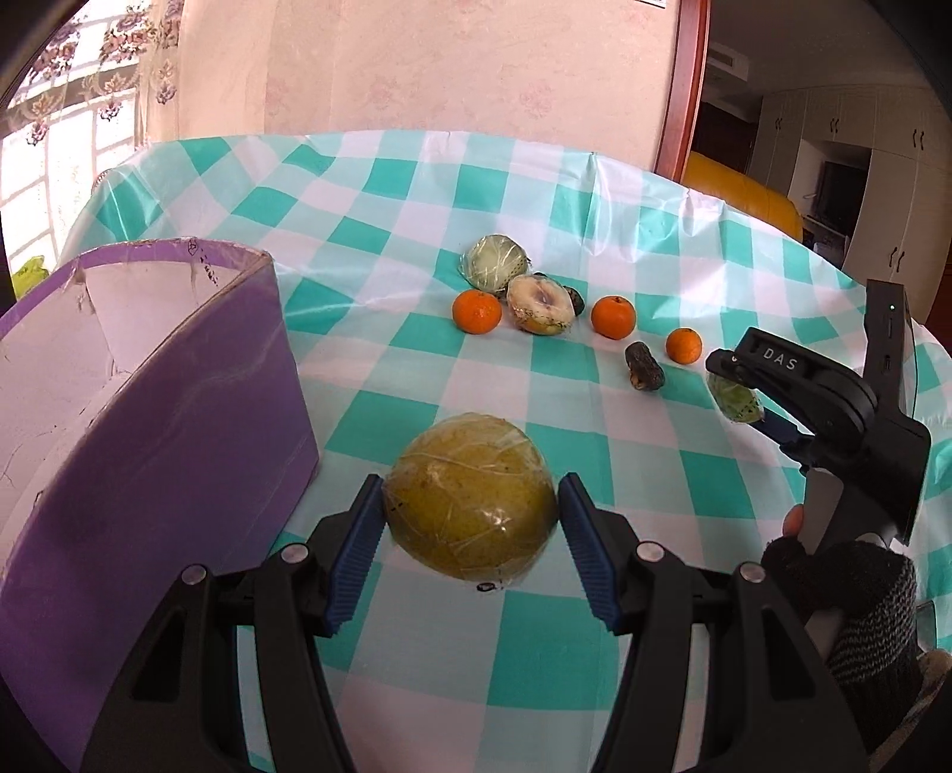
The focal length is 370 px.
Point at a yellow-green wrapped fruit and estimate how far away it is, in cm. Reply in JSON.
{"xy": [469, 511], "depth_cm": 9.9}
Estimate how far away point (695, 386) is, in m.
0.29
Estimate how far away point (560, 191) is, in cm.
37.0
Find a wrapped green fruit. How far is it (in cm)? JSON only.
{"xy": [496, 263], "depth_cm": 34.9}
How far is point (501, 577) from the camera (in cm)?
10.1
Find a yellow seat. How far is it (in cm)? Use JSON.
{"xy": [744, 195], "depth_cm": 96.7}
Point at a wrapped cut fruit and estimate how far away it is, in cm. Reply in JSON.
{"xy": [540, 303], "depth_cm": 30.7}
